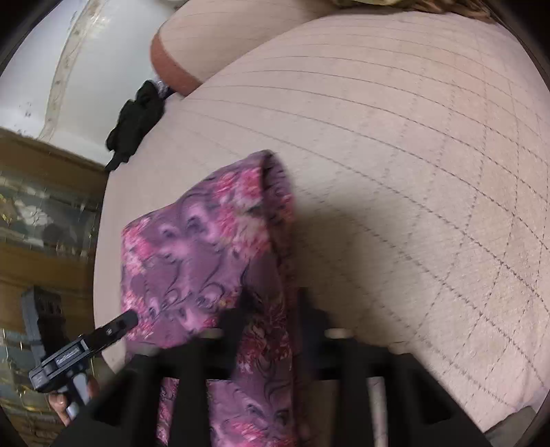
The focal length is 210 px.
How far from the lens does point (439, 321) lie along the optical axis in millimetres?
92

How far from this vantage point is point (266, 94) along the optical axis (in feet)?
0.773

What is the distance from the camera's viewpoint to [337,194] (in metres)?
0.153

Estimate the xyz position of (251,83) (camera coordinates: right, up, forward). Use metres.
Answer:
(-0.030, 0.241, 0.267)

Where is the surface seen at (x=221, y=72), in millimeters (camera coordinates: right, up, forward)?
(-111, 370, 360)

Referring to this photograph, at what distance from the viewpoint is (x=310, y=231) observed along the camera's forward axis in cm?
15.8

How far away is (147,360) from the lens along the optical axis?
0.200 feet

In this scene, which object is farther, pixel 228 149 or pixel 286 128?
pixel 228 149

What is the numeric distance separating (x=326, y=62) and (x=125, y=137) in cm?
56.9

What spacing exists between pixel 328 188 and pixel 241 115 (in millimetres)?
179

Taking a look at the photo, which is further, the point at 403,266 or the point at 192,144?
the point at 192,144

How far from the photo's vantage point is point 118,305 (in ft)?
1.136

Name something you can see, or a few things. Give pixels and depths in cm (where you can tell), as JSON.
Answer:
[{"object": "back cushion", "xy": [223, 38]}, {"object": "black garment", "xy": [138, 120], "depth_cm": 43.7}]

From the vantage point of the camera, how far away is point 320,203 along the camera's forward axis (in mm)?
159

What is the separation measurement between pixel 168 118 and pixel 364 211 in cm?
52.6

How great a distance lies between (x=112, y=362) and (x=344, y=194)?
2.007 ft

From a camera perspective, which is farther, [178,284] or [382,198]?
[178,284]

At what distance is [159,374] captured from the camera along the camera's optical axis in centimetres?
6.1
